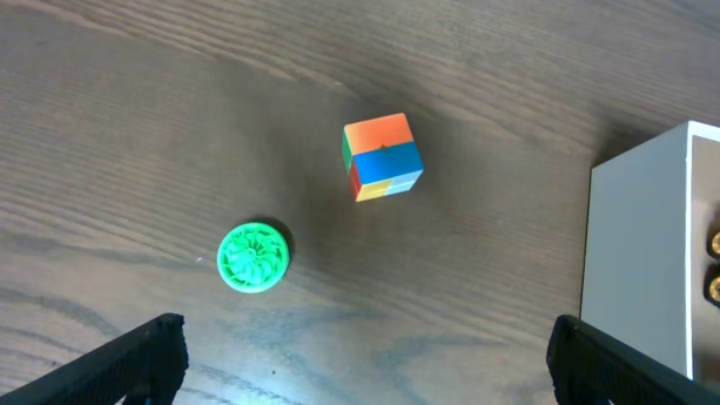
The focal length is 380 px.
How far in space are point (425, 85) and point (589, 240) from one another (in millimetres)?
202

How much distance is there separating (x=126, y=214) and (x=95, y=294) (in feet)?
0.208

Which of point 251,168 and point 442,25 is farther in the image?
point 442,25

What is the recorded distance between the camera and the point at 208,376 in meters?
0.280

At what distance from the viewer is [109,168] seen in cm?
31.1

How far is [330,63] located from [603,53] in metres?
0.285

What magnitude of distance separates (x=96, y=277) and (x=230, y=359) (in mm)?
120

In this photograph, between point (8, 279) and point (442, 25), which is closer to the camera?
point (8, 279)

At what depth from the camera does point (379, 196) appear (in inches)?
12.90

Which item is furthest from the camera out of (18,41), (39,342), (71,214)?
(18,41)

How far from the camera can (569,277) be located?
1.072 ft

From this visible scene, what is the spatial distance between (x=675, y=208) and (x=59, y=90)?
18.88 inches

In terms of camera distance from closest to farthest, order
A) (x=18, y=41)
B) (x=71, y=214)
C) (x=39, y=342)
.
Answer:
(x=39, y=342) < (x=71, y=214) < (x=18, y=41)

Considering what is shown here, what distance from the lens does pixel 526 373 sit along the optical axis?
30.3 centimetres

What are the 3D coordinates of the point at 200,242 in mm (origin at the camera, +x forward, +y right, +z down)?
(303, -127, 32)

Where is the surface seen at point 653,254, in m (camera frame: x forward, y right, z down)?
(0.253, 0.198, 0.035)

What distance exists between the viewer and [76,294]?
28.5cm

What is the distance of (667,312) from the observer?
0.757 feet

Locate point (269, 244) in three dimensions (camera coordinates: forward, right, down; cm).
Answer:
(28.6, -6.8, 3.2)

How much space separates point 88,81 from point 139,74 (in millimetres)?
42

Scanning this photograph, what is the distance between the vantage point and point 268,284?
0.279m

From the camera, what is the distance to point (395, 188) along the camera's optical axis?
12.28 inches

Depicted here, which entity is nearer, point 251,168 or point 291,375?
point 291,375
